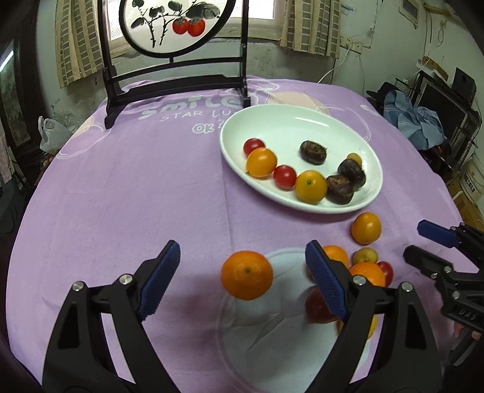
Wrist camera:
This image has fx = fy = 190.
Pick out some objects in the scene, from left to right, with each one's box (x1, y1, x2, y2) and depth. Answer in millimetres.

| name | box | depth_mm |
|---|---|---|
| black wooden display stand | [98, 0, 250, 129] | 363 |
| white oval plate | [220, 104, 383, 214] | 323 |
| orange fruit | [221, 251, 273, 300] | 135 |
| red cherry tomato | [243, 138, 266, 157] | 247 |
| orange fruit | [246, 148, 277, 178] | 218 |
| red cherry tomato | [273, 165, 297, 190] | 210 |
| orange fruit | [295, 170, 328, 204] | 185 |
| red cherry tomato | [305, 287, 337, 324] | 115 |
| orange fruit | [323, 245, 350, 268] | 146 |
| orange fruit | [349, 262, 386, 287] | 125 |
| orange fruit | [351, 212, 382, 245] | 167 |
| red cherry tomato | [377, 261, 394, 287] | 135 |

